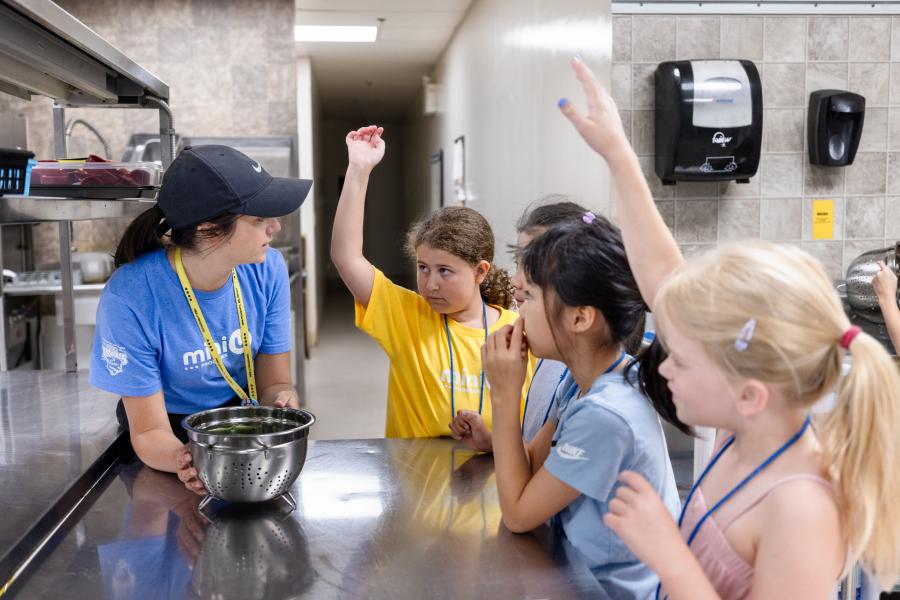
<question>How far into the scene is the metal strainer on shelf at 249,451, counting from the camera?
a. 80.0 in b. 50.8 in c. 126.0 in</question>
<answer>a. 80.0 in</answer>
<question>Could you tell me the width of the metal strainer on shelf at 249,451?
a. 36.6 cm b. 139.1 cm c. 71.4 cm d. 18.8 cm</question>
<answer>d. 18.8 cm</answer>
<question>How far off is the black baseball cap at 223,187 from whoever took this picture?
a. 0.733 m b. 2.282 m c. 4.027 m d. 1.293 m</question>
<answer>b. 2.282 m</answer>
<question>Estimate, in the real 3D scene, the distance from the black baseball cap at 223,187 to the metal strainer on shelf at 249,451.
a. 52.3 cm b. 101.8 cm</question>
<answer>a. 52.3 cm</answer>
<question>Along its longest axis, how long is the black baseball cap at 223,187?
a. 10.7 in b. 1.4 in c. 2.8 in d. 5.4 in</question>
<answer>a. 10.7 in</answer>
